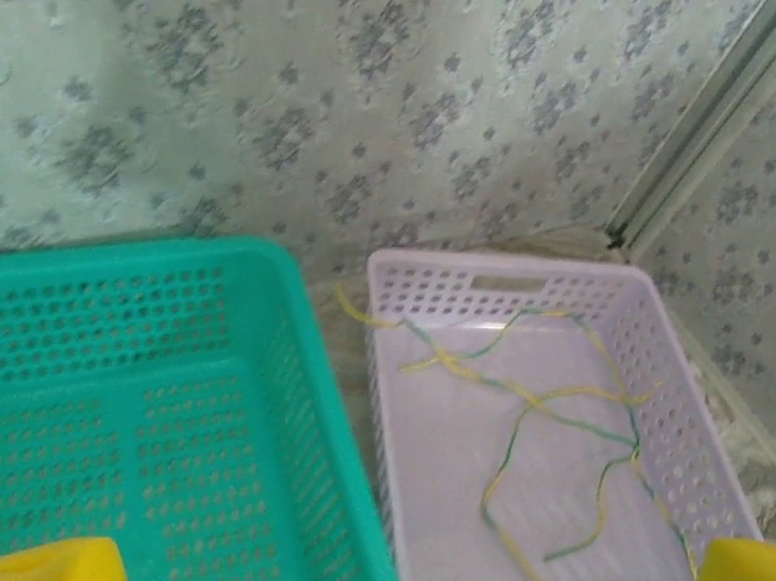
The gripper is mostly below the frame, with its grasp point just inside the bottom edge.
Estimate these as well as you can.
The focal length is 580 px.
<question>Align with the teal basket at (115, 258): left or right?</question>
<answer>left</answer>
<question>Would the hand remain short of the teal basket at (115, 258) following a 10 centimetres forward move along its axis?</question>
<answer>yes</answer>
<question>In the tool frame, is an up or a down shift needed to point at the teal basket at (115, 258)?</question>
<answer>down</answer>
